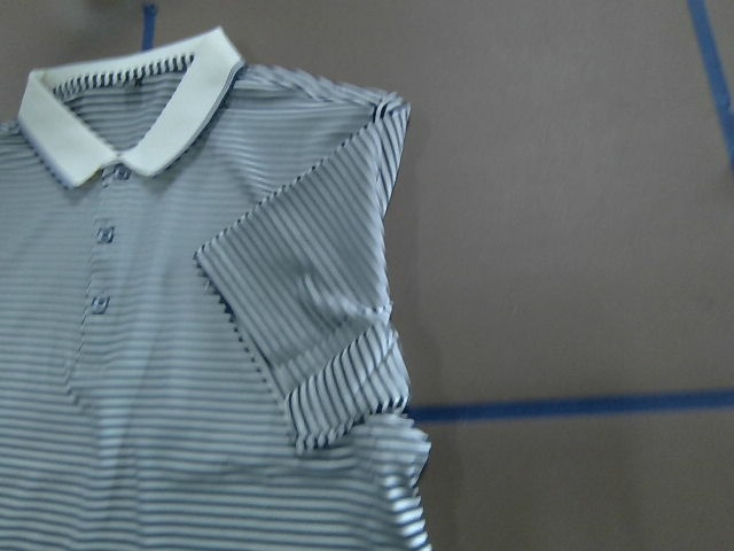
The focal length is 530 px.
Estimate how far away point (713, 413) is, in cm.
28.0
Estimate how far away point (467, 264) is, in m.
0.328
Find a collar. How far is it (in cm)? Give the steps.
Position in the image: (64, 142)
Edges: (28, 137), (224, 92)
Span in pixels = sqrt((224 - 28)**2 + (137 - 92)**2) = 201 px
True span ~ 15.8 cm
Distance from the camera = focal length * true span / span in pixels = 530 * 15.8 / 201 = 41.7 cm
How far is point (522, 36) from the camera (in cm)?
36.8
